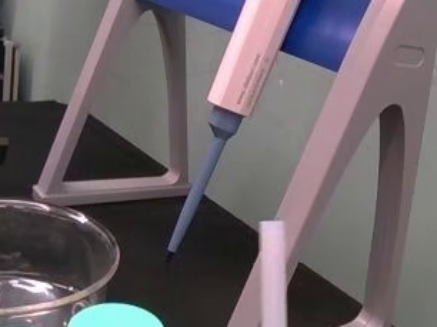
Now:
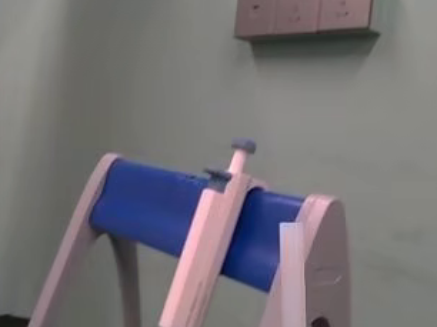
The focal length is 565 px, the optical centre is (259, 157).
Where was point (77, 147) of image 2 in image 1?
out of view
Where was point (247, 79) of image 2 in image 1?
out of view
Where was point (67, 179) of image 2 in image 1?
out of view
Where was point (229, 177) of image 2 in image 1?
out of view
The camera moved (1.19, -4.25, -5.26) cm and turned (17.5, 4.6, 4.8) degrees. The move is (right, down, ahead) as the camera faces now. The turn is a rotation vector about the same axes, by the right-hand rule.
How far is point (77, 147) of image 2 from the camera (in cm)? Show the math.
In image 1: out of view, so can't triangulate
Depth ≈ 130.7 cm
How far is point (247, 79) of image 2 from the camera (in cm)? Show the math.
In image 1: out of view, so can't triangulate
Depth ≈ 96.3 cm
